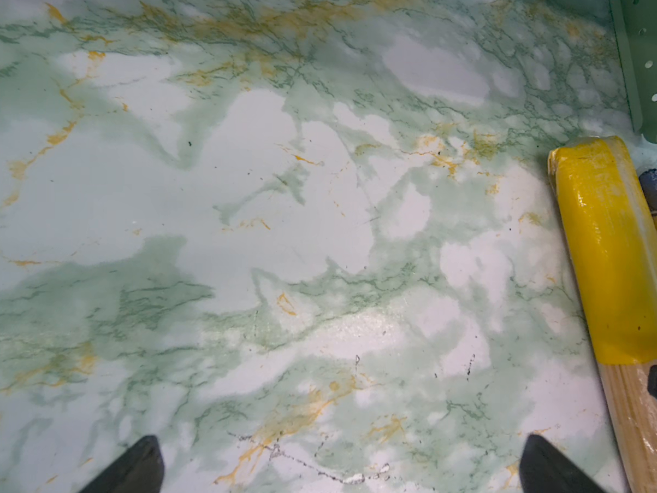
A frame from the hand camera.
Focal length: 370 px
In terms of distance to the camera, between point x=267, y=285 and point x=411, y=309 the larger belongs to point x=411, y=309.
Out of point x=462, y=365 and point x=48, y=158, the one further from the camera is point x=462, y=365.
The depth of point x=542, y=110 exceeds that of point x=371, y=55 by fifty-two millimetres.
The range from the camera to point x=306, y=416 is one hundred seventy-seven millimetres.
The segment joining point x=48, y=158 and point x=371, y=55 has a length of one hundred seventy-five millimetres.
